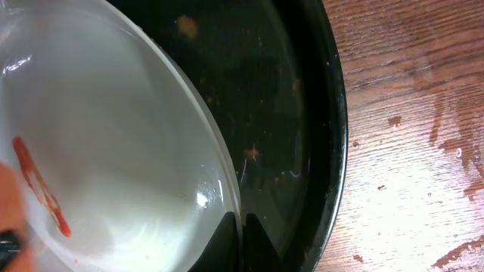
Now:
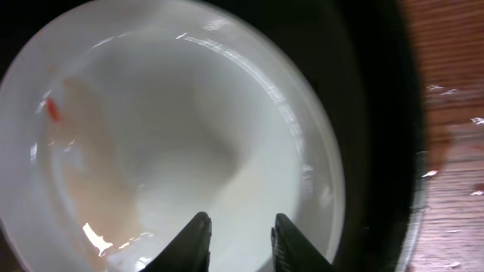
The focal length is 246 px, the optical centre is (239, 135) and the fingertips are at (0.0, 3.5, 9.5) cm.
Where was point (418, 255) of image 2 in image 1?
[356, 185]
